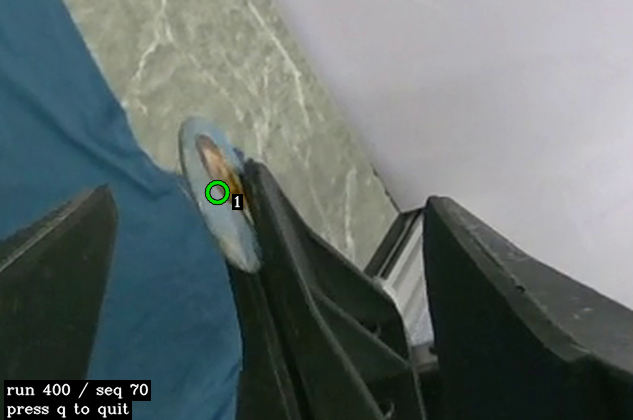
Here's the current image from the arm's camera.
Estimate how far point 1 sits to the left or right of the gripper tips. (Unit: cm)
1.4 cm to the left
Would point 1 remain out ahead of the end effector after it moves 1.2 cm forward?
yes
